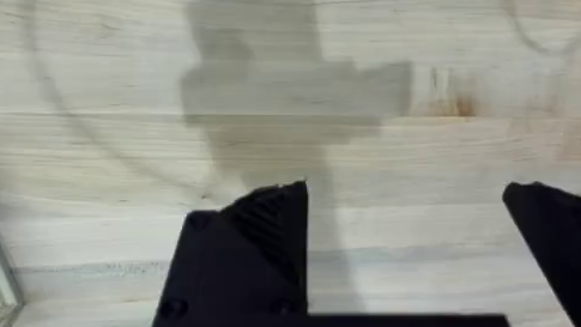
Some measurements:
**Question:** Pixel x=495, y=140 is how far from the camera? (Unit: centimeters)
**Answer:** Estimated at 42.1 centimeters.

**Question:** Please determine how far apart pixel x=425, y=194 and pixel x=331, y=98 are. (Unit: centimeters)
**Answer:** Looks like 14.2 centimeters.

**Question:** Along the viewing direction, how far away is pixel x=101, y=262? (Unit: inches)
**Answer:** About 15.8 inches from the camera.

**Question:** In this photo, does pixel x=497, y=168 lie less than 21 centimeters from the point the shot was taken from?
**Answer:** no

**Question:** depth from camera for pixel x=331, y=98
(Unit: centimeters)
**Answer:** Approximately 38.0 centimeters.

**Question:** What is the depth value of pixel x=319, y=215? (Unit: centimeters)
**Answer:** The camera is 41.9 centimeters from pixel x=319, y=215.

